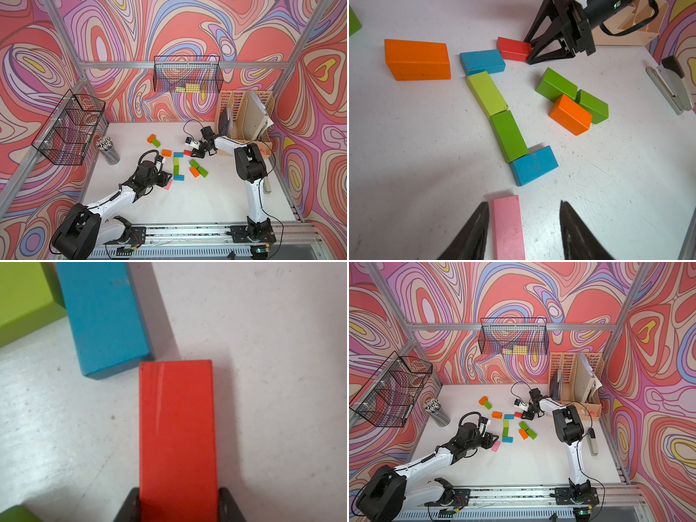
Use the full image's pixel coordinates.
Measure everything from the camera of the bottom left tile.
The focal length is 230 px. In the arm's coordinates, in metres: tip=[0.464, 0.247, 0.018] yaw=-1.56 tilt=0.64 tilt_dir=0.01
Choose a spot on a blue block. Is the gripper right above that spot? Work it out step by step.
Blue block: pixel (100, 300)
Where the gripper would land: (185, 500)
Error right in the image: about -0.036 m
Error up in the image: about 0.076 m
Image right, in the arm's axes = (cos(yaw), sin(yaw)) = (cos(-1.56), sin(-1.56)) = (0.011, -1.000)
Image up, in the arm's axes = (-sin(yaw), cos(yaw)) = (1.000, 0.011)
Move = error right * image right + error up * image up = -0.036 * (0.011, -1.000) + 0.076 * (1.000, 0.011) = (0.076, 0.037) m
Target = tip + move = (0.464, 0.247) + (0.076, 0.037) = (0.540, 0.284) m
Distance to move = sqrt(0.076^2 + 0.037^2) = 0.085 m
Lined up (within 0.02 m)? 0.085 >= 0.02, so no
